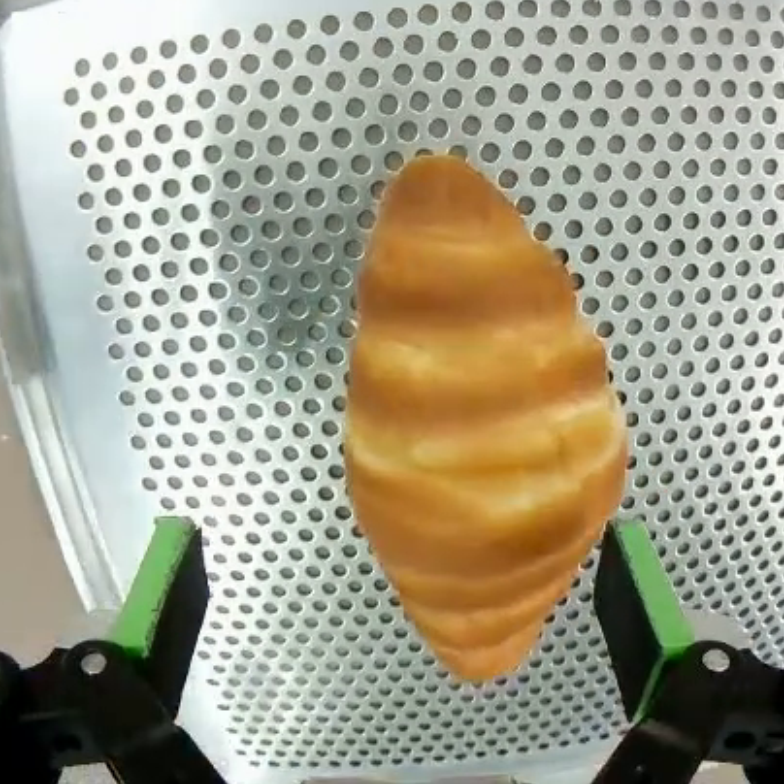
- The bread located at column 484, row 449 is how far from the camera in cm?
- 14.4 cm
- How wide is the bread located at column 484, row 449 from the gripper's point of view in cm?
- 6.3 cm
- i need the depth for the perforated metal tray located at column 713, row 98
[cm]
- 16.3 cm
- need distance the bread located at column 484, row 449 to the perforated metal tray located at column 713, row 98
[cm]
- 10.8 cm
